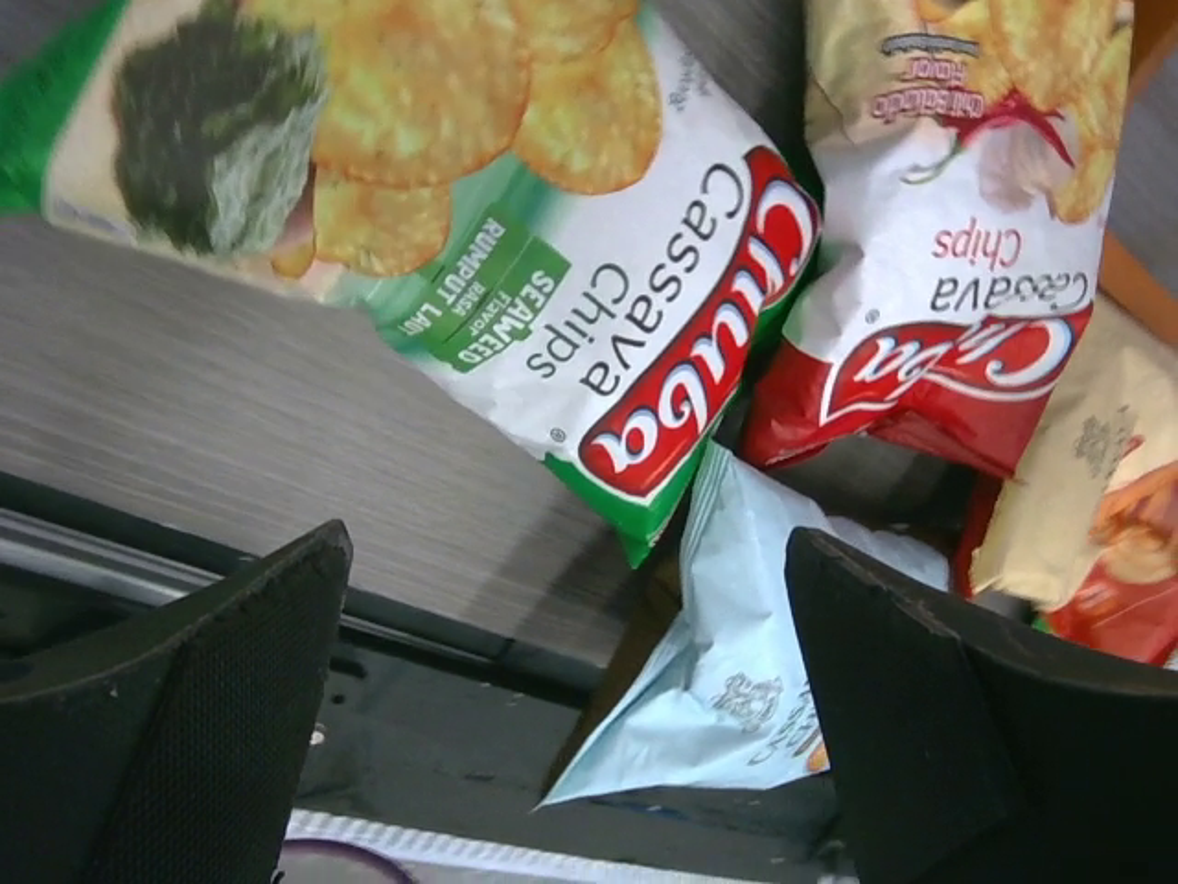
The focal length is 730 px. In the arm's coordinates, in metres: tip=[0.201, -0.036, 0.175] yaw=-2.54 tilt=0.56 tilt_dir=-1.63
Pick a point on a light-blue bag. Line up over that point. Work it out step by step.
Light-blue bag: at (718, 709)
Where the gripper would land: (471, 387)
Error right in the image ≈ 0.091 m
Error up in the image ≈ -0.147 m
Image right, in the arm's axes = (cos(yaw), sin(yaw)) = (cos(-2.54), sin(-2.54)) = (-0.824, -0.566)
Image up, in the arm's axes = (-sin(yaw), cos(yaw)) = (0.566, -0.824)
Move = error right * image right + error up * image up = 0.091 * (-0.824, -0.566) + (-0.147) * (0.566, -0.824) = (-0.158, 0.070) m
New position = tip + move = (0.201, -0.036) + (-0.158, 0.070) = (0.043, 0.034) m
Distance to move = sqrt((-0.158)^2 + 0.070^2) = 0.173 m
Lined up to begin with (within 0.02 m)? 0.173 >= 0.02, so no
